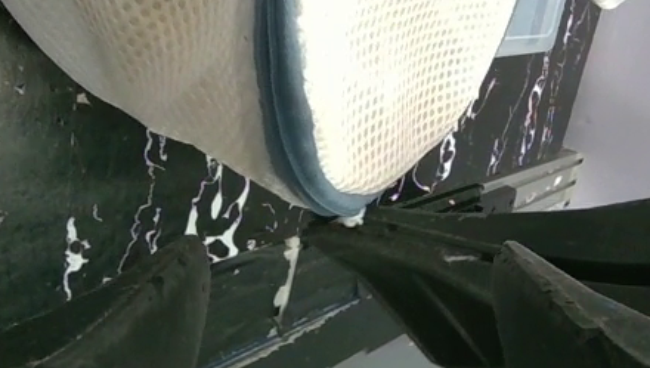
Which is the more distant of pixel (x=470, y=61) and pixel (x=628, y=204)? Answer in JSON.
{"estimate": "pixel (x=470, y=61)"}
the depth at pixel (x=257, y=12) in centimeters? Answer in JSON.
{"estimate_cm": 14.2}
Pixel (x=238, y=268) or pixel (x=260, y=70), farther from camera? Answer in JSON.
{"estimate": "pixel (x=238, y=268)"}
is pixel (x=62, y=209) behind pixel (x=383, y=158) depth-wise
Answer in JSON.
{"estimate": true}
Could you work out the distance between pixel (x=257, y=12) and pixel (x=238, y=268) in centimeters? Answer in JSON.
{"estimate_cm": 24.8}
